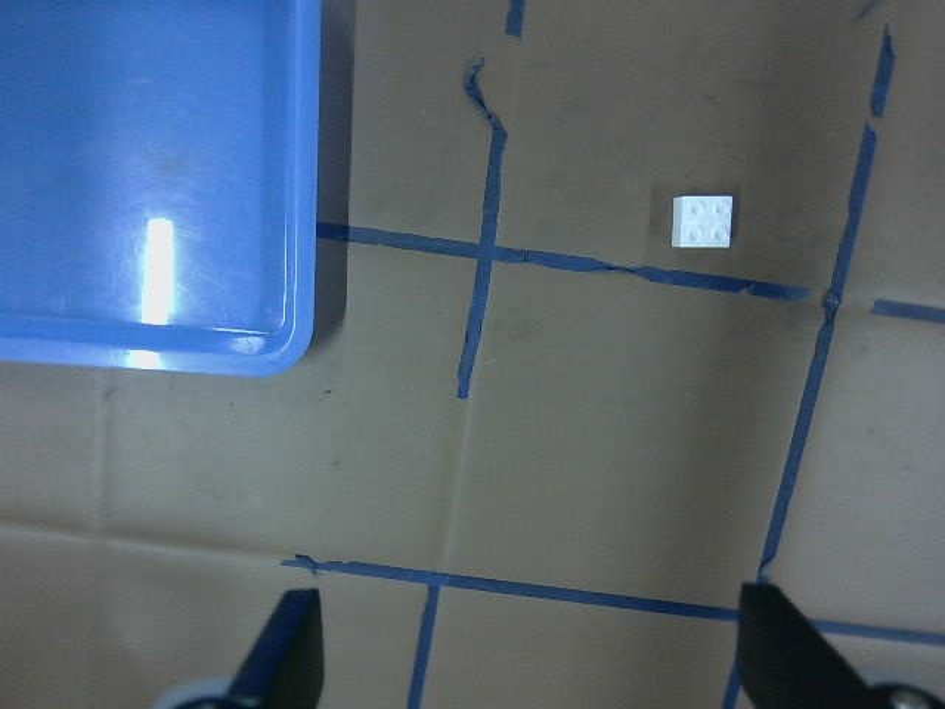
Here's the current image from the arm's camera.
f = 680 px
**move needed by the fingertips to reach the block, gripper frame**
12.9 centimetres to the right, 12.1 centimetres up, 28.2 centimetres forward

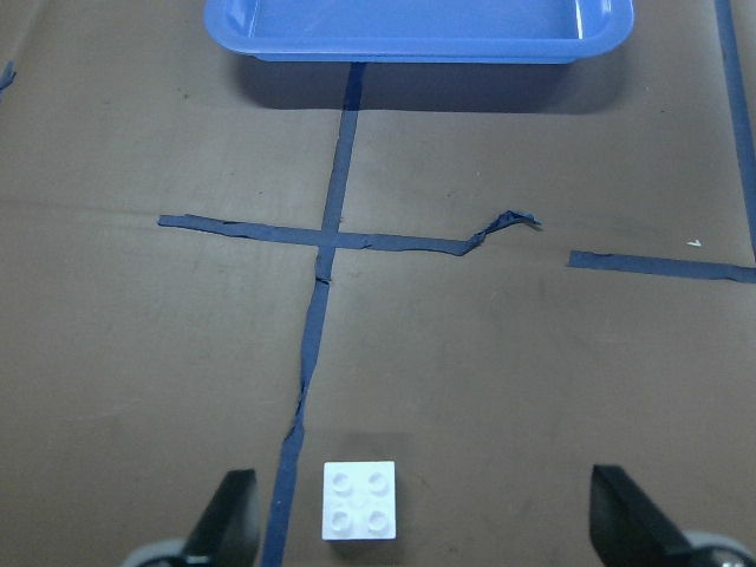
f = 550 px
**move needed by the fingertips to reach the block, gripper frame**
2.2 centimetres to the left, 4.1 centimetres down, 8.0 centimetres forward

